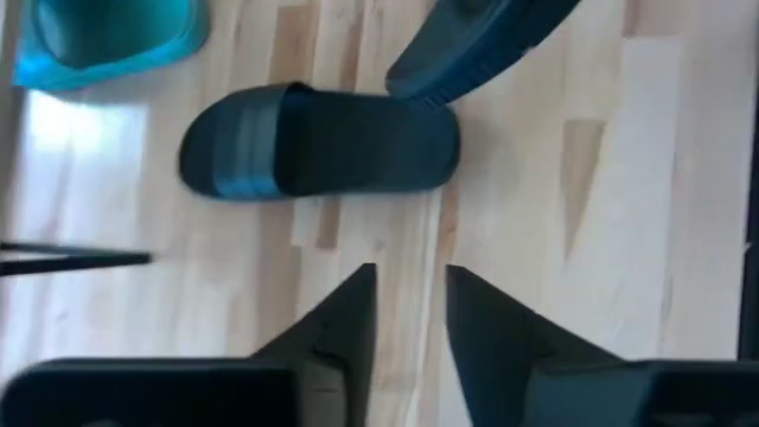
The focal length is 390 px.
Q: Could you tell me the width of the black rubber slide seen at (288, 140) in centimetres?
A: 8.9 cm
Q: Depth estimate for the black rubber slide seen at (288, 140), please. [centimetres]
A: 32.1 cm
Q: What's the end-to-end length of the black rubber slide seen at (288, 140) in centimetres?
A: 25.7 cm
